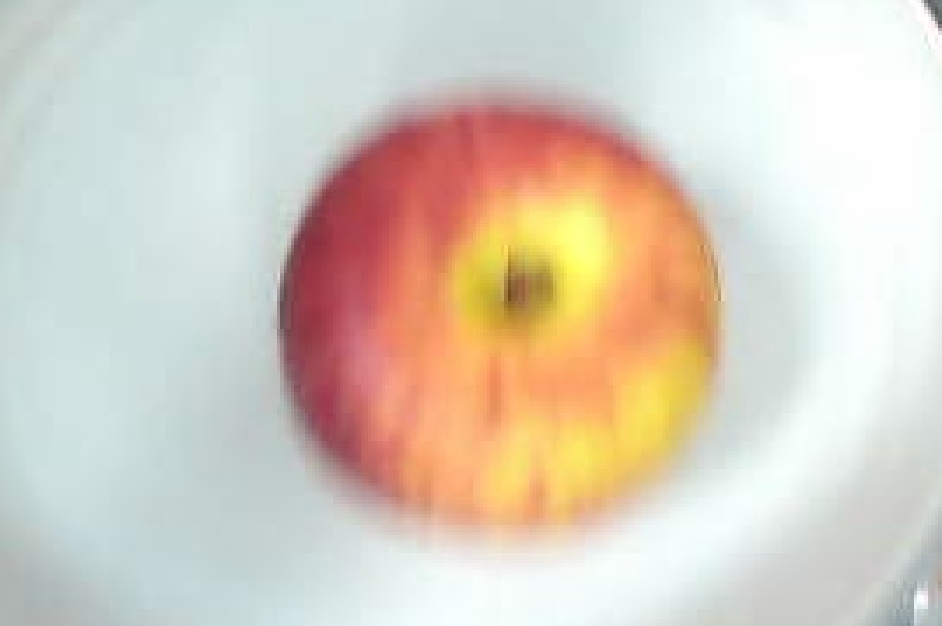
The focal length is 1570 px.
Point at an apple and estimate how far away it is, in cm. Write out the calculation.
Pixel: (495, 274)
Endpoints: (280, 300), (717, 327)
Apparent size = √((717 − 280)² + (327 − 300)²) = 438 px
Physical size ≈ 6.3 cm
Distance = focal length × physical size / apparent size = 1570 × 6.3 / 438 = 22.6 cm
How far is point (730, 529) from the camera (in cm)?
27.5
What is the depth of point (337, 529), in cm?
28.1
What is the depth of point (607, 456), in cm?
22.1
